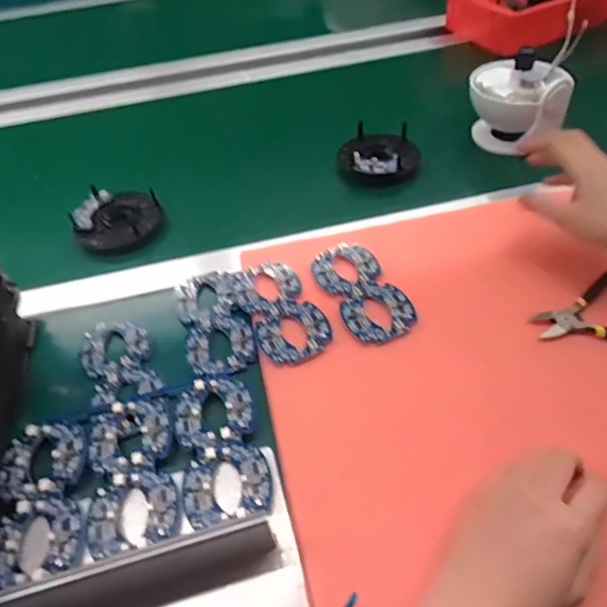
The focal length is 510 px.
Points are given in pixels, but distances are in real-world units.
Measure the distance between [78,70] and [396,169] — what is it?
1166 mm

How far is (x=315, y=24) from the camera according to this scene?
1.26 m

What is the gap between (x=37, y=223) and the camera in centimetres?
102.2

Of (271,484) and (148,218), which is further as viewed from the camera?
(148,218)

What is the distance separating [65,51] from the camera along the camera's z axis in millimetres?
1369

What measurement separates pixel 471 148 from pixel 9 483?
2.168 ft

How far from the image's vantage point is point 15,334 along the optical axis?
0.48 m

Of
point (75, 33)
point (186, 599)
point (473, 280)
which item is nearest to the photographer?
point (186, 599)

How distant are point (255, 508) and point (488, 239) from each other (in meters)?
0.37

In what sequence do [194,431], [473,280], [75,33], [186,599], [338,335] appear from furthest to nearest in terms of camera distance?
[75,33], [473,280], [338,335], [194,431], [186,599]

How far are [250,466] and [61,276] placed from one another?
83.5 cm

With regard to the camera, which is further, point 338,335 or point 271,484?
point 338,335

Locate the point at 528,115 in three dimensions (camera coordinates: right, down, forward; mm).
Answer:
(272, -228, 616)

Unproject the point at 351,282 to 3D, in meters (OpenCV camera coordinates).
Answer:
(0.048, -0.020, 0.508)

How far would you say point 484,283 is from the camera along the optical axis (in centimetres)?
57.7

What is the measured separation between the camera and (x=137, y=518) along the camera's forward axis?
1.246ft

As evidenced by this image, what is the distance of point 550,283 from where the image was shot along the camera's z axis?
52.1 centimetres

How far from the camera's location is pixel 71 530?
0.37m

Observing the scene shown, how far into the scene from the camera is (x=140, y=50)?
1342 mm

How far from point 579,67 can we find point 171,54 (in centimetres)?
117.4

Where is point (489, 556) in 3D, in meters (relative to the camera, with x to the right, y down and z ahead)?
(0.118, 0.160, 0.325)

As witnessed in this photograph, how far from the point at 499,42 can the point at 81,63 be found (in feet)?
3.57

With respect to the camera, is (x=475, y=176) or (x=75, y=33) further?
(x=75, y=33)
